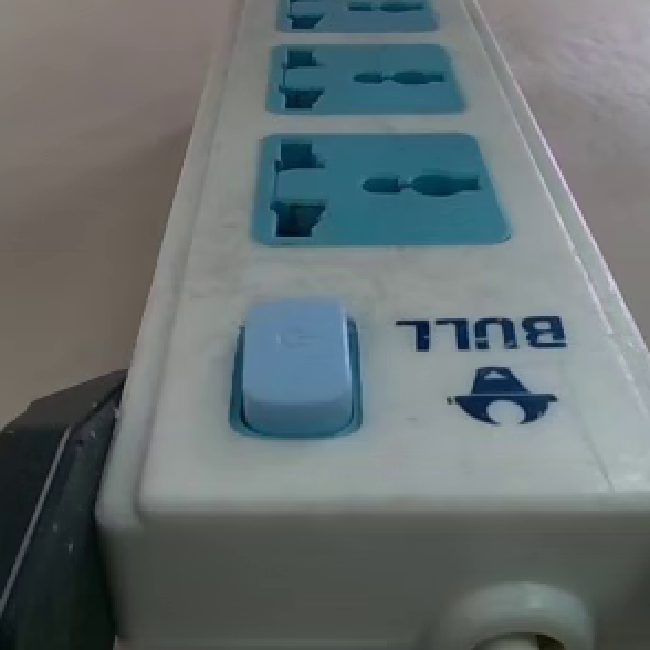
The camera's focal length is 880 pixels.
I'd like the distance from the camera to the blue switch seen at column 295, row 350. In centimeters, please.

approx. 8.6 centimeters

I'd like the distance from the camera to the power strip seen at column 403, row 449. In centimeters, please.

approx. 8.1 centimeters

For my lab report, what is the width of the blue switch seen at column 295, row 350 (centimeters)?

approx. 1.1 centimeters

